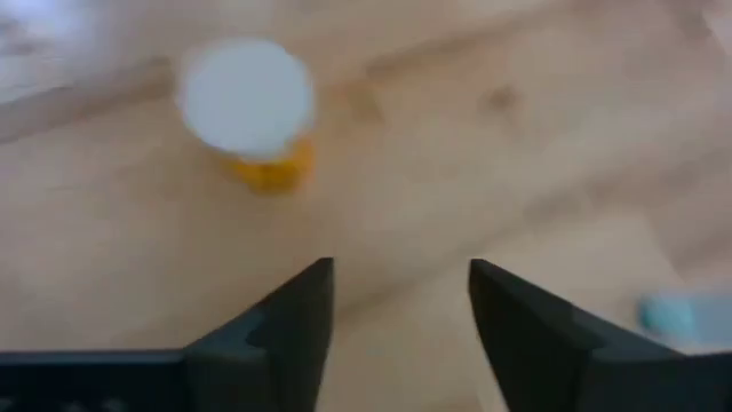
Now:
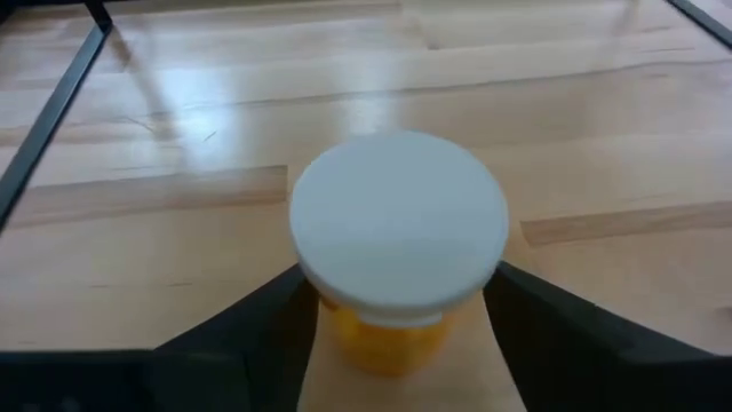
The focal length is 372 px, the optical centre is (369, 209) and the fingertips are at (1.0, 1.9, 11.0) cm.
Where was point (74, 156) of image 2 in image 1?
out of view
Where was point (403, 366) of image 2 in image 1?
[287, 185]
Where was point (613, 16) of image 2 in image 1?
out of view
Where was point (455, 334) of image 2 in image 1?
[319, 162]
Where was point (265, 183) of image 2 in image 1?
[150, 77]
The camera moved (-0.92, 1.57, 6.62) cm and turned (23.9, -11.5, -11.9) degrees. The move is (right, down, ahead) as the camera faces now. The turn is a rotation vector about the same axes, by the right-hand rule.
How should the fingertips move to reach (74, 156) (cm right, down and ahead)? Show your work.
Same point in image 1: out of view, so can't triangulate
Depth ~ 18.4 cm
Right of the camera ~ -14.8 cm
Down from the camera ~ -2.7 cm
From the fingertips = (right, down, depth) - fingertips = (-14.8, -2.7, 18.4) - (1.0, 1.9, 11.0) = (-15.8, -4.6, 7.4) cm
Between the fingers? no
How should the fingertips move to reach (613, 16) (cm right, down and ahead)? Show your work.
Same point in image 1: out of view, so can't triangulate
Depth ~ 25.0 cm
Right of the camera ~ 16.7 cm
Down from the camera ~ -13.2 cm
From the fingertips = (right, down, depth) - fingertips = (16.7, -13.2, 25.0) - (1.0, 1.9, 11.0) = (15.7, -15.1, 14.0) cm
Between the fingers? no
